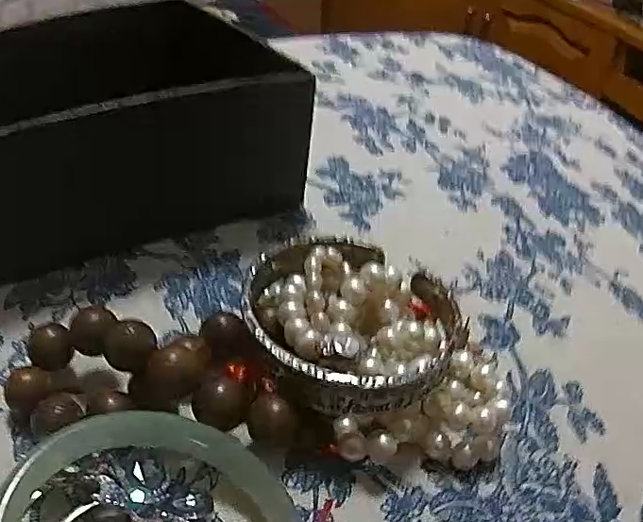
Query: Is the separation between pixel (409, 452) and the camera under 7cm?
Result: no
